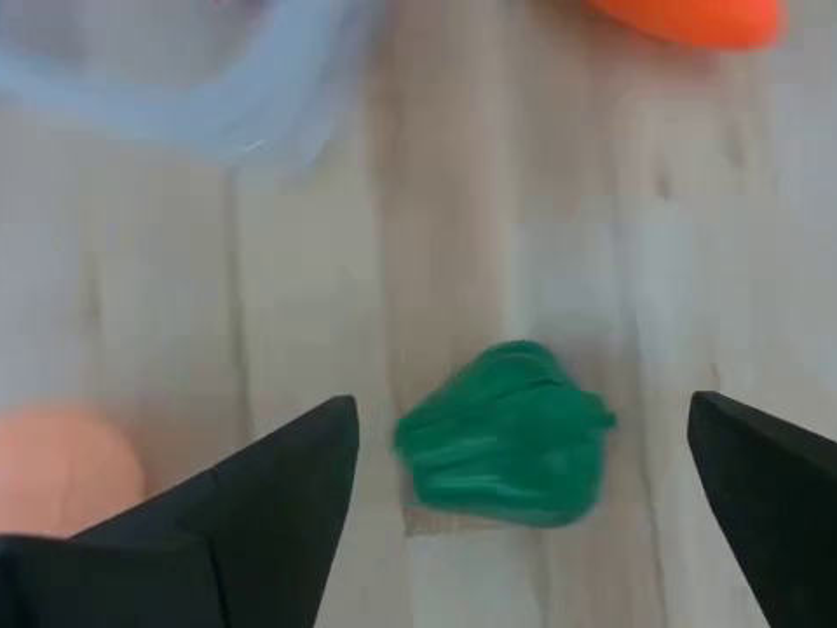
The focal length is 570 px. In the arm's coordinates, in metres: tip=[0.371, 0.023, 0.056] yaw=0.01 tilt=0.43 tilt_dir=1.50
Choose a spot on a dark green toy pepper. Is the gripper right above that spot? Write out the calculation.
Dark green toy pepper: at (501, 436)
Going straight down, the gripper lands at: (509, 402)
Gap right in the picture: about -0.002 m
Gap up in the picture: about -0.009 m
Picture right, in the arm's axes = (cos(yaw), sin(yaw)) = (cos(0.01), sin(0.01)) = (1.000, 0.010)
Picture up, in the arm's axes = (-sin(yaw), cos(yaw)) = (-0.010, 1.000)
Move = gap right * picture right + gap up * picture up = -0.002 * (1.000, 0.010) + (-0.009) * (-0.010, 1.000) = (-0.002, -0.009) m
New position = tip + move = (0.371, 0.023) + (-0.002, -0.009) = (0.369, 0.014) m
Distance to move = sqrt((-0.002)^2 + (-0.009)^2) = 0.009 m
Lined up (within 0.02 m)? 0.009 < 0.02, so yes
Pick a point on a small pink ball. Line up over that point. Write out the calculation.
Small pink ball: at (34, 473)
Going straight down, the gripper lands at: (509, 402)
Gap right in the picture: about -0.113 m
Gap up in the picture: about -0.018 m
Picture right, in the arm's axes = (cos(yaw), sin(yaw)) = (cos(0.01), sin(0.01)) = (1.000, 0.010)
Picture up, in the arm's axes = (-sin(yaw), cos(yaw)) = (-0.010, 1.000)
Move = gap right * picture right + gap up * picture up = -0.113 * (1.000, 0.010) + (-0.018) * (-0.010, 1.000) = (-0.113, -0.019) m
New position = tip + move = (0.371, 0.023) + (-0.113, -0.019) = (0.258, 0.004) m
Distance to move = sqrt((-0.113)^2 + (-0.019)^2) = 0.115 m
Already lined up (within 0.02 m)? 0.115 >= 0.02, so no
